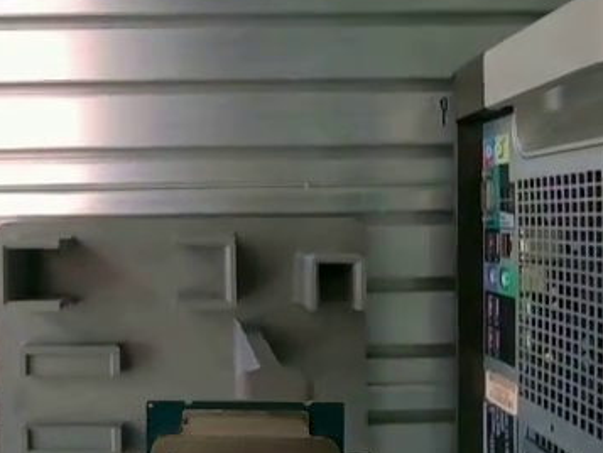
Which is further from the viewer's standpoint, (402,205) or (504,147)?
(402,205)

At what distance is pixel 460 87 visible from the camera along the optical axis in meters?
0.39

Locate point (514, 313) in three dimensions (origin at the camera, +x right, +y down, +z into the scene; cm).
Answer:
(10.8, 4.5, 36.5)

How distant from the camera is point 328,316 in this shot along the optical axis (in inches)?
15.72

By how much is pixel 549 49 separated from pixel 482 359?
0.601 feet

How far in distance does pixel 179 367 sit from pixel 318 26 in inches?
8.55

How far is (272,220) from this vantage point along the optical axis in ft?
1.30

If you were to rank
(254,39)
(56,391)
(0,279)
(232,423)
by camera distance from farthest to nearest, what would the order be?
1. (254,39)
2. (56,391)
3. (0,279)
4. (232,423)

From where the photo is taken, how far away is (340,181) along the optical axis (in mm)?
406

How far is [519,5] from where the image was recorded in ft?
1.38

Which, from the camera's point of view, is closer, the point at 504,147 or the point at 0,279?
the point at 0,279

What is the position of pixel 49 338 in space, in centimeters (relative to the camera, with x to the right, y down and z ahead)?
(-14.6, 6.5, 37.4)

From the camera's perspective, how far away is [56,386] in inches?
14.66

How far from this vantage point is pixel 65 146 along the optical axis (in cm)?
38.1

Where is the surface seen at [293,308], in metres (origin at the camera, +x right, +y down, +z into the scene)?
(-0.006, 0.048, 0.396)

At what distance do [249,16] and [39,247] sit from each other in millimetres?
182

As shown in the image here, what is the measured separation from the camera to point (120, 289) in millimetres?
380

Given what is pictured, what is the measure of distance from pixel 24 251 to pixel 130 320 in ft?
0.24

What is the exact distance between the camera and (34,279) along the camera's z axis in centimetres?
37.2

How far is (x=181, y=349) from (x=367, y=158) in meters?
0.16

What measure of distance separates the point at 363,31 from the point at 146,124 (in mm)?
141

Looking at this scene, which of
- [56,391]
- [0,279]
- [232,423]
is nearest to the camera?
[232,423]

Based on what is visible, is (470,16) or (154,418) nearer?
(154,418)
